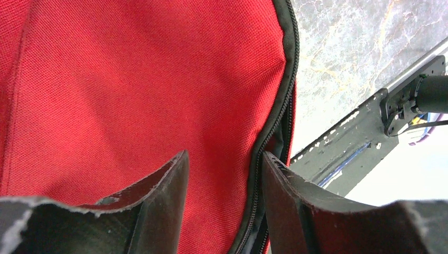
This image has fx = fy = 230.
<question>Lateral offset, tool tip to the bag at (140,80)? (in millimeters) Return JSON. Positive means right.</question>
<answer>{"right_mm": -64}</answer>
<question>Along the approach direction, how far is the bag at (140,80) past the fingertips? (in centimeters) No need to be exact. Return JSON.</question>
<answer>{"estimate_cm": 6}</answer>
